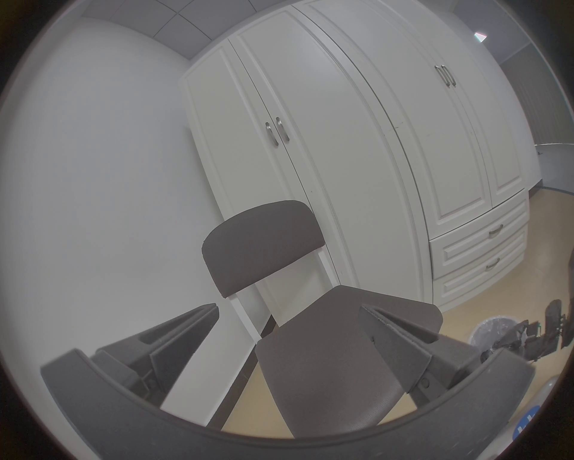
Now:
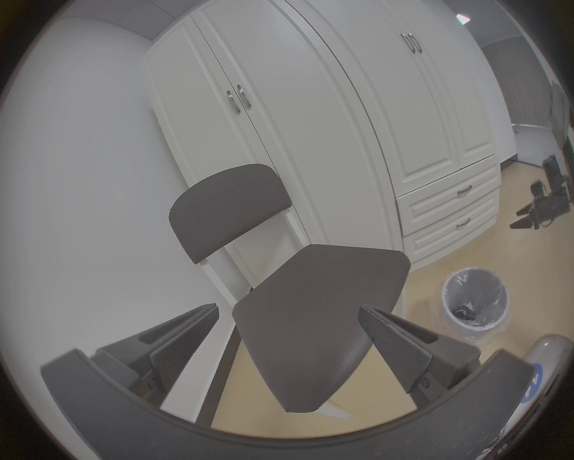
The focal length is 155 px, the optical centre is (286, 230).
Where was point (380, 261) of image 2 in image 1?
[412, 315]
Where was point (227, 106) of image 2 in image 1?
[266, 137]
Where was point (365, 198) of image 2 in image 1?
[398, 240]
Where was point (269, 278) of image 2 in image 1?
[295, 318]
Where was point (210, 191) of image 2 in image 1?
[246, 226]
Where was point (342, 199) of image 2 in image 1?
[375, 240]
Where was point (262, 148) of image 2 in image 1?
[298, 184]
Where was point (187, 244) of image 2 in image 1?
[218, 278]
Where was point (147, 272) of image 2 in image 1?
[171, 292]
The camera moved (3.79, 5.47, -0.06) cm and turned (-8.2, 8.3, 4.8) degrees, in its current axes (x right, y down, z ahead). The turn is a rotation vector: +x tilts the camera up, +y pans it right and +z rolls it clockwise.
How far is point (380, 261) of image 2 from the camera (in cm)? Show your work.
Same point in image 1: (412, 315)
Lens distortion: too large to triangulate
Estimated depth ≈ 32.3 cm
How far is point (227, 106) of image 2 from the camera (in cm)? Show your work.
Same point in image 1: (266, 137)
Lens distortion: too large to triangulate
Estimated depth ≈ 48.3 cm
